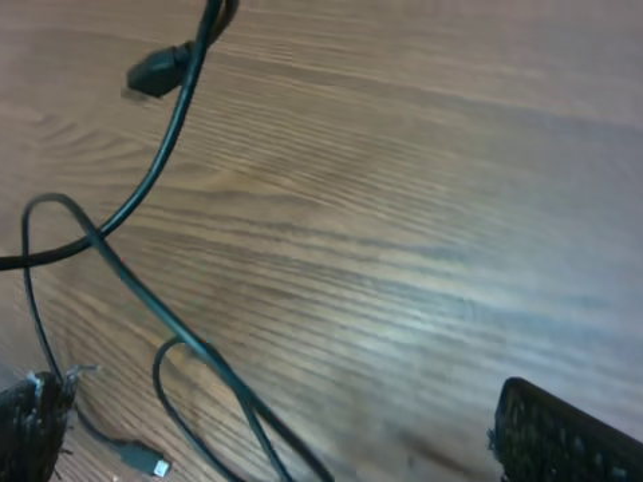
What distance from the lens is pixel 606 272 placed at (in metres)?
0.222

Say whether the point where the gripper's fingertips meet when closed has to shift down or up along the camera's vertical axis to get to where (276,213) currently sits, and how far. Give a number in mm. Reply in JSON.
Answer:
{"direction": "up", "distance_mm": 52}

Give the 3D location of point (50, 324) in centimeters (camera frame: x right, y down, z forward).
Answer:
(-19.7, 6.1, 30.0)

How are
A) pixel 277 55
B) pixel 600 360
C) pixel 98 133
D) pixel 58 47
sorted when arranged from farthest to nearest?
1. pixel 58 47
2. pixel 98 133
3. pixel 277 55
4. pixel 600 360

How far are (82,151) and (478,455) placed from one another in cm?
35.0

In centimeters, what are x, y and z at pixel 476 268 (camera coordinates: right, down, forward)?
(8.2, 1.5, 23.8)

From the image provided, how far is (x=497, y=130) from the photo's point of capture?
0.258 metres

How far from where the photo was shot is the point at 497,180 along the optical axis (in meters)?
0.249

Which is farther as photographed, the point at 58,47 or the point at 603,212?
the point at 58,47

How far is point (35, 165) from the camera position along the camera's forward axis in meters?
0.353

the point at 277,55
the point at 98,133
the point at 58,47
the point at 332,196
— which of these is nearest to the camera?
the point at 332,196

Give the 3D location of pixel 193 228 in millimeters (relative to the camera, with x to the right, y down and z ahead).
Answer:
(-88, -9, 292)

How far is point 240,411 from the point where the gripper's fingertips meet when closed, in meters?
0.169

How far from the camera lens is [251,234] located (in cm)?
27.9

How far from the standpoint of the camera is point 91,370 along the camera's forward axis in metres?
0.280

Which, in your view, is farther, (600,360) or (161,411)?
(161,411)

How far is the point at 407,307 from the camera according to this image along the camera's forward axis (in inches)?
9.47

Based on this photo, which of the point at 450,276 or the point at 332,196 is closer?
the point at 450,276

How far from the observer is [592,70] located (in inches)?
10.02

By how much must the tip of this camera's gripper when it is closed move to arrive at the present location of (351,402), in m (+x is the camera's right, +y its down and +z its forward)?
(0.023, 0.051, 0.138)

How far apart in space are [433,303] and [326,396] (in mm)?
77

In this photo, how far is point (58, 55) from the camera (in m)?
0.390

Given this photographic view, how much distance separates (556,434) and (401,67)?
0.257 metres

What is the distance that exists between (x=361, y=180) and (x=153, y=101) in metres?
0.188

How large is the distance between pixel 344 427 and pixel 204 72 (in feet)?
0.894

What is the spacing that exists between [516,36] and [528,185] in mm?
99

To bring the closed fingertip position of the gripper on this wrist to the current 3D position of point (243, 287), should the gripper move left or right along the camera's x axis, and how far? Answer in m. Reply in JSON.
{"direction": "left", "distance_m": 0.042}
